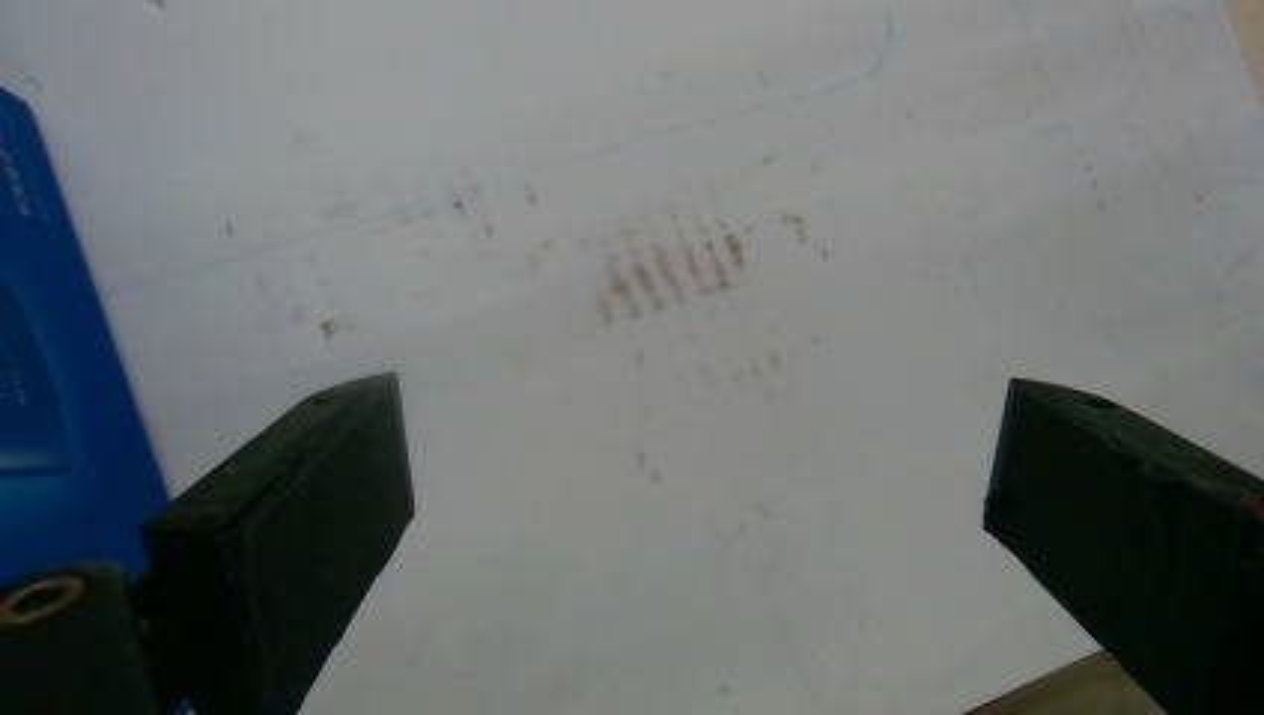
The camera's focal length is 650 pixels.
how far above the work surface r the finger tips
0.173m
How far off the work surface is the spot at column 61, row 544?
0.063m
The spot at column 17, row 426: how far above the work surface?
0.065m
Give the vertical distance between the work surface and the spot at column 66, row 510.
0.056m
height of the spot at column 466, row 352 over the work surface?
0.000m
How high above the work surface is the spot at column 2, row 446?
0.072m
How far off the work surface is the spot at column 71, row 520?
0.056m
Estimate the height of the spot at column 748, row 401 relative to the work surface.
0.000m
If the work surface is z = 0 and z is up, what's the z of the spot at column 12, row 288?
0.048m
